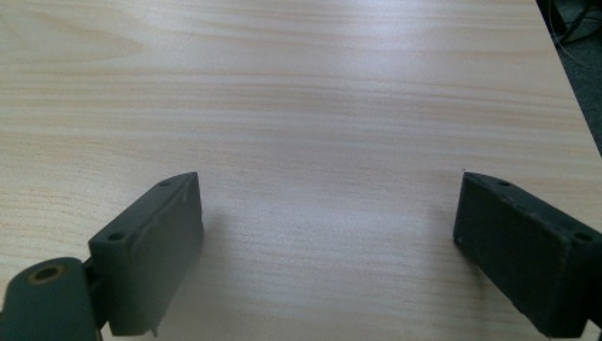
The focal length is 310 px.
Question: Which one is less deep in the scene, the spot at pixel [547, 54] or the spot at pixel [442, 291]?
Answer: spot at pixel [442, 291]

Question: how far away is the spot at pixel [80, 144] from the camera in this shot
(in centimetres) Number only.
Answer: 11.9

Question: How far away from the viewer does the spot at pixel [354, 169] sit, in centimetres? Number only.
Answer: 11.4

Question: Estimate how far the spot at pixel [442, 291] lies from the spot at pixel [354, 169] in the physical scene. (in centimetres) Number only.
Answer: 4.9

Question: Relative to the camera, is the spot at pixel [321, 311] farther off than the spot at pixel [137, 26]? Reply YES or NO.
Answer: NO

